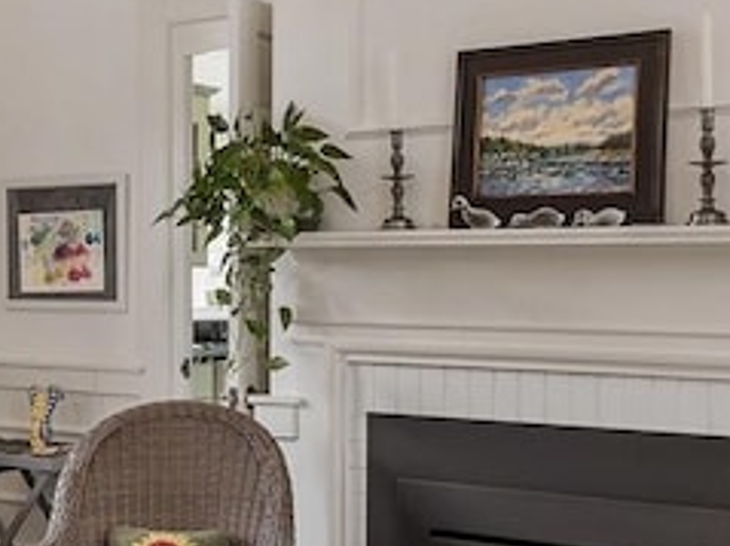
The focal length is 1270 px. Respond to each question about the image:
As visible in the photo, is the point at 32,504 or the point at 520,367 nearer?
the point at 520,367

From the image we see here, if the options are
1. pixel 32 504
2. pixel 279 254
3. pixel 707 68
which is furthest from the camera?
pixel 32 504

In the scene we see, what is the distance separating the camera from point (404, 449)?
11.4 ft

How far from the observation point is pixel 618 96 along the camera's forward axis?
10.3ft

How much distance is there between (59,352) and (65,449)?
56 centimetres

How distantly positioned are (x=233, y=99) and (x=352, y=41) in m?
0.53

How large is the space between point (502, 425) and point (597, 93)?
896mm

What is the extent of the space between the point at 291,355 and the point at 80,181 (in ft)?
6.08

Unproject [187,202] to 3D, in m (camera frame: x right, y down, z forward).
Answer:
(-0.49, -0.20, 3.56)

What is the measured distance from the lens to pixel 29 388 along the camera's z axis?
17.4 ft

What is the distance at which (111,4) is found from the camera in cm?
511

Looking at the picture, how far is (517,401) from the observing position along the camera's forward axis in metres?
3.31

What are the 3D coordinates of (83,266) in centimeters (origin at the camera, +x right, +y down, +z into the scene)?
(-113, -2, 517)

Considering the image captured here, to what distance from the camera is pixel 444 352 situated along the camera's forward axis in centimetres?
341

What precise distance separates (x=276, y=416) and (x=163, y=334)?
1.35 m

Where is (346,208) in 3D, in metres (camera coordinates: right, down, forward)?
(-0.05, -0.18, 3.62)

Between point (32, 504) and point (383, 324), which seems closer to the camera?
point (383, 324)

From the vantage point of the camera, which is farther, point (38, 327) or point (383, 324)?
point (38, 327)

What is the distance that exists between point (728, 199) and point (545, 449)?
2.58 feet

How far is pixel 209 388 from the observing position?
496 cm

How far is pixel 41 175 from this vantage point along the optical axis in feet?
17.4

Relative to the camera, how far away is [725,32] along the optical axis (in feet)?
9.95

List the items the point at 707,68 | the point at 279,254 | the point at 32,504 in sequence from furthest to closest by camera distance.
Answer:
the point at 32,504
the point at 279,254
the point at 707,68
